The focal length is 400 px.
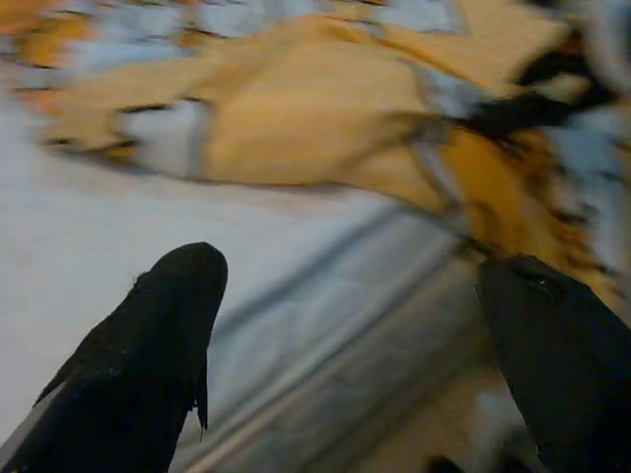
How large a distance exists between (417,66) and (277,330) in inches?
9.54

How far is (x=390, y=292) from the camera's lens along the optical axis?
34.3 cm

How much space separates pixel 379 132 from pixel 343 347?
175 mm

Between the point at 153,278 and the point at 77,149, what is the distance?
36.9 cm

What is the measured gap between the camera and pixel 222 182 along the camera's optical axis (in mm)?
352

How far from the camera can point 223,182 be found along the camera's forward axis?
35.2cm

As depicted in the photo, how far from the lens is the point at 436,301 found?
383 millimetres

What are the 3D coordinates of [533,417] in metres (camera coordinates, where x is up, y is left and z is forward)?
(-0.033, -0.040, 0.075)

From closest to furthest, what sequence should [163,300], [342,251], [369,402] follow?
[163,300]
[342,251]
[369,402]

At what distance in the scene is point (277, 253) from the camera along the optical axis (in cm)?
31.0

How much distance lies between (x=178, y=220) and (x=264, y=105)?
0.391 feet

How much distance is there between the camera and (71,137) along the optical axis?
35.5 centimetres

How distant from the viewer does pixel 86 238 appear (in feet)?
1.094

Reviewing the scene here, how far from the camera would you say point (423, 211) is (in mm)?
339

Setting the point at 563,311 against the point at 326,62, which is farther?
the point at 326,62

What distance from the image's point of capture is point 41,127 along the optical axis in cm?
42.6

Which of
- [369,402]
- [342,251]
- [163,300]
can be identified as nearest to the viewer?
[163,300]

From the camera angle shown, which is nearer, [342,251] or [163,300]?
[163,300]

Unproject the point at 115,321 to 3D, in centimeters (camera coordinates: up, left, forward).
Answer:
(-1.4, 3.3, 6.6)

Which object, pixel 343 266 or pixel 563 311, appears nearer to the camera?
pixel 563 311

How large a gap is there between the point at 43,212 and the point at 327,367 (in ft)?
0.927

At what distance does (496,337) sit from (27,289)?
13.53 inches

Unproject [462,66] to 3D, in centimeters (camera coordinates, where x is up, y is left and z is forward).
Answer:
(15.9, -13.4, 37.3)
